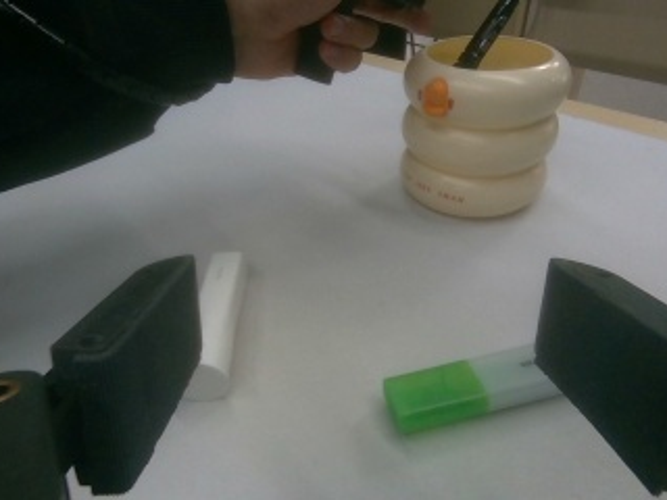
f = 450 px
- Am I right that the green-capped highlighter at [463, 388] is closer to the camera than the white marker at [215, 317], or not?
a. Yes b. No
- a.
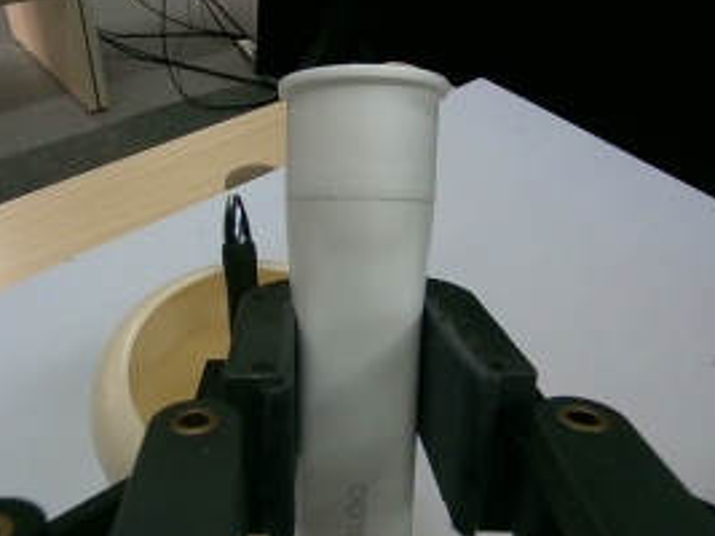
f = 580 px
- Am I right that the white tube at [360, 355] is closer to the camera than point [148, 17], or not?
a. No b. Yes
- b.
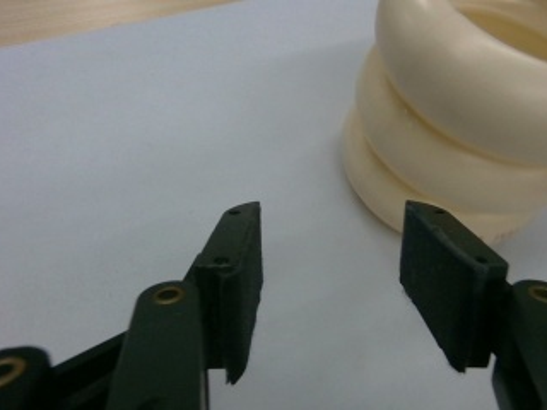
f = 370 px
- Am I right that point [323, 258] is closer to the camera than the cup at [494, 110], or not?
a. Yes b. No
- b.
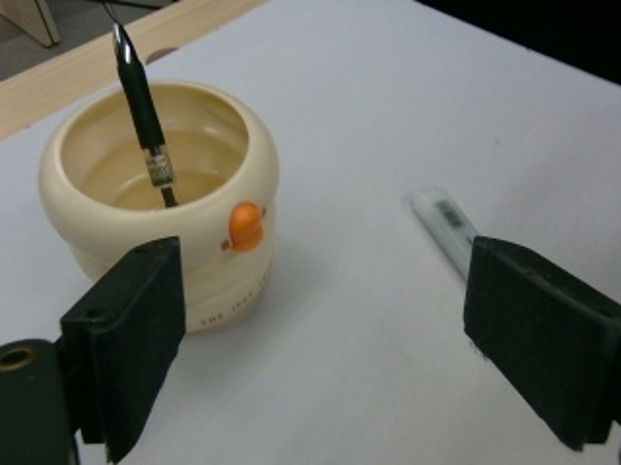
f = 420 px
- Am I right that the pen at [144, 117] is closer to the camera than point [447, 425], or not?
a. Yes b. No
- a.
